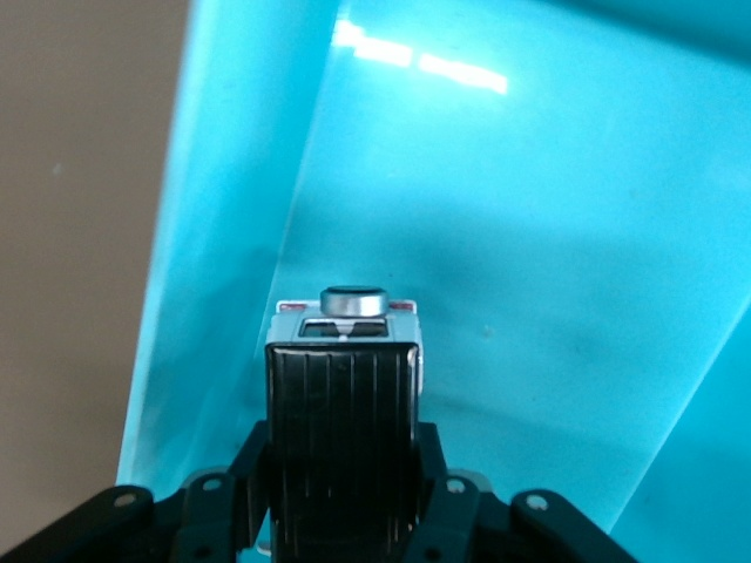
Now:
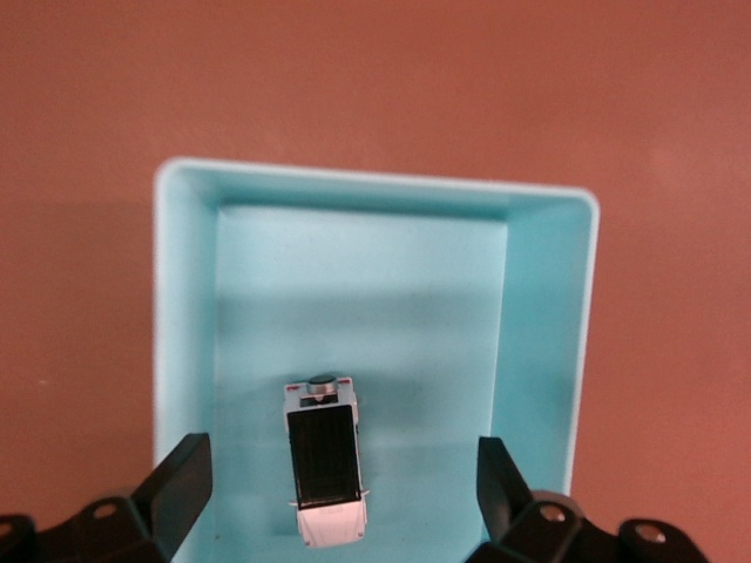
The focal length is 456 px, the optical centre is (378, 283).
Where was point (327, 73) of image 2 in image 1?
out of view
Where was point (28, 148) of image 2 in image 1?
out of view
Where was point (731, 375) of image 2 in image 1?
out of view
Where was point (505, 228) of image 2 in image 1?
out of view
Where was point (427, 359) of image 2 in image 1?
[615, 304]
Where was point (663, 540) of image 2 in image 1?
on the gripper
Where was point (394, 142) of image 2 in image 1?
out of view
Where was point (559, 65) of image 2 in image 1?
out of view
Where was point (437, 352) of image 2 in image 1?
[634, 298]
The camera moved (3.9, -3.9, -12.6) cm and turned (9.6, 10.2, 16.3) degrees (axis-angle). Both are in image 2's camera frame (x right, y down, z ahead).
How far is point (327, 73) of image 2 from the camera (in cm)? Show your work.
Match in image 1: out of view, so can't triangulate
Depth by eye ≈ 32.5 cm
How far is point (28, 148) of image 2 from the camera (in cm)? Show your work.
Match in image 1: out of view, so can't triangulate
Depth by eye ≈ 30.1 cm
